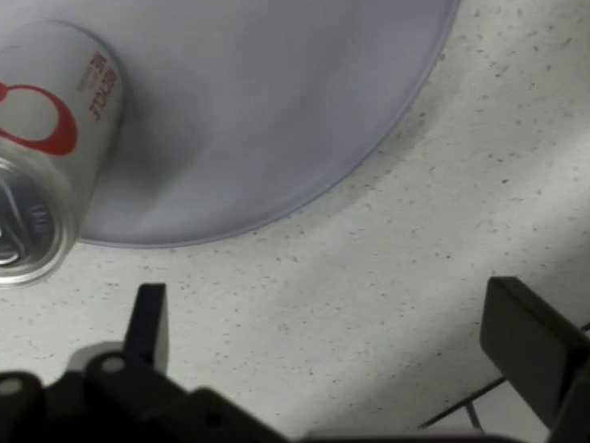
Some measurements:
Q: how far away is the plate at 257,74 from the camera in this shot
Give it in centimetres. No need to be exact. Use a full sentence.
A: In this image, the depth of the plate at 257,74 is roughly 26 cm.
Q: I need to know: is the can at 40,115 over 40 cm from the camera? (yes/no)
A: no
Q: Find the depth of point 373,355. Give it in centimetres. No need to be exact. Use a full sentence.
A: Point 373,355 sits 38 cm from the camera.
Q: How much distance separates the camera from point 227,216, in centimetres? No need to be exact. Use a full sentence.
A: The z-distance from the camera to point 227,216 is 29 cm.
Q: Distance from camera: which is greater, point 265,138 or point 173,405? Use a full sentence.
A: Of point 265,138 and point 173,405, the one with the larger depth is point 265,138.
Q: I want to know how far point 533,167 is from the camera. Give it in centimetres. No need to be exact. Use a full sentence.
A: Seen from the camera, point 533,167 lies at a depth of 31 cm.
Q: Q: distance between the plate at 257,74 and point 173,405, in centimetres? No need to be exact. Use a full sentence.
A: Between the plate at 257,74 and point 173,405, the distance is 19 cm.
